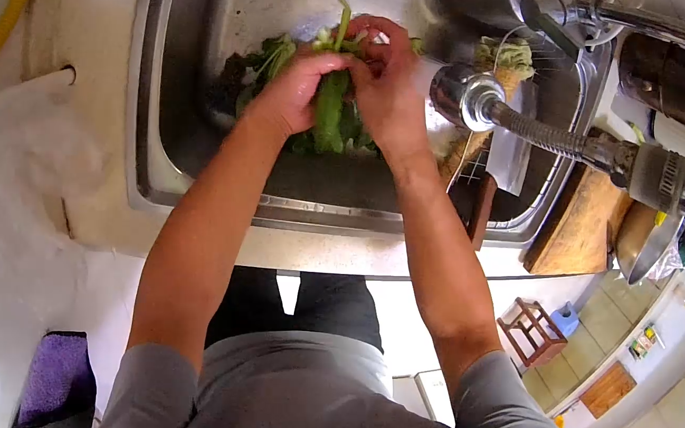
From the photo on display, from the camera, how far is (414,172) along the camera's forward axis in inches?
12.19

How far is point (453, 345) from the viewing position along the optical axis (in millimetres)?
345

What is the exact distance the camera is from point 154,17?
24.9 centimetres

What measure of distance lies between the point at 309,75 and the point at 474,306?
31.0 centimetres

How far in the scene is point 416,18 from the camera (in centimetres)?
49.1

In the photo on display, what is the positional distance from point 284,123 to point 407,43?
159mm

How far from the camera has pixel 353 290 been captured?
672mm

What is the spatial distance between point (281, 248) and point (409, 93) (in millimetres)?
267

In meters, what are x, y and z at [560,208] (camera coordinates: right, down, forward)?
(0.408, -0.005, 0.507)

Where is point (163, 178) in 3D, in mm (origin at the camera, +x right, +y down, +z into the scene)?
(-217, -42, 349)

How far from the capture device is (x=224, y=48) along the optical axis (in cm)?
45.0

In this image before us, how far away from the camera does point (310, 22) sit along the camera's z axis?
472 mm

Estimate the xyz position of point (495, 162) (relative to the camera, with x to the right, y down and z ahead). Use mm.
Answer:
(247, -81, 477)

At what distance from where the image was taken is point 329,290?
677 millimetres

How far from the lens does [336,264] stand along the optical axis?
0.475m
